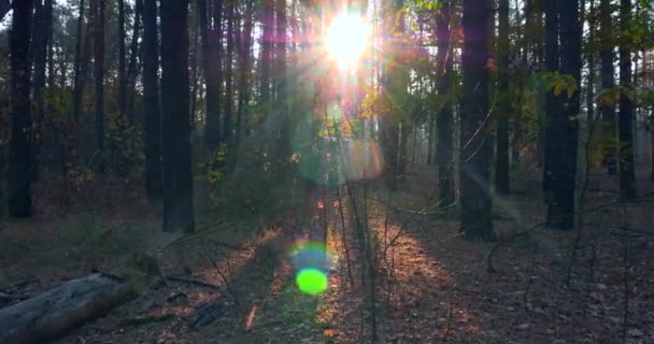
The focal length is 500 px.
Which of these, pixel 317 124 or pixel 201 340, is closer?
pixel 201 340

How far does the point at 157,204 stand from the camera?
1253 cm

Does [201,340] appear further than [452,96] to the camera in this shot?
No

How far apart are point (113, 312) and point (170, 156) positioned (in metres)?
3.81

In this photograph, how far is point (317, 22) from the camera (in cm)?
710

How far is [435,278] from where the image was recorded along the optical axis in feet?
19.9

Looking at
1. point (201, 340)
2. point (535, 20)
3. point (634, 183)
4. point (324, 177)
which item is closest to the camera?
point (201, 340)

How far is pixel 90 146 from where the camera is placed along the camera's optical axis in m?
22.5

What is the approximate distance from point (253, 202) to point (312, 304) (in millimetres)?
2514

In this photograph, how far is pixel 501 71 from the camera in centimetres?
841

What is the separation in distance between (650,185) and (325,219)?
1613cm

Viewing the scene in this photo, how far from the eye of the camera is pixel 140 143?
14.3 metres

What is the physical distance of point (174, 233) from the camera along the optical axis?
339 inches

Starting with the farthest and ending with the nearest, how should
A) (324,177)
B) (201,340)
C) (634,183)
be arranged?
(634,183) > (324,177) > (201,340)

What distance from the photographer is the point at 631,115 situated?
1355 centimetres

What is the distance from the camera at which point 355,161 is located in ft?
18.7

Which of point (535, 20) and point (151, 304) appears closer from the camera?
point (151, 304)

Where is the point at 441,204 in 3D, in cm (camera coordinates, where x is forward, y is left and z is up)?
(1127, -259, -74)

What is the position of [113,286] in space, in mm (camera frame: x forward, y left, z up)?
(5305, 2271, -1218)

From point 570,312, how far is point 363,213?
2382 mm

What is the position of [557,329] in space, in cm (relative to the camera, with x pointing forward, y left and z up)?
(461, -213, -145)

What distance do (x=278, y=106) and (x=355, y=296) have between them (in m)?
4.71

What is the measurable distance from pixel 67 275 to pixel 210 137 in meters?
9.27
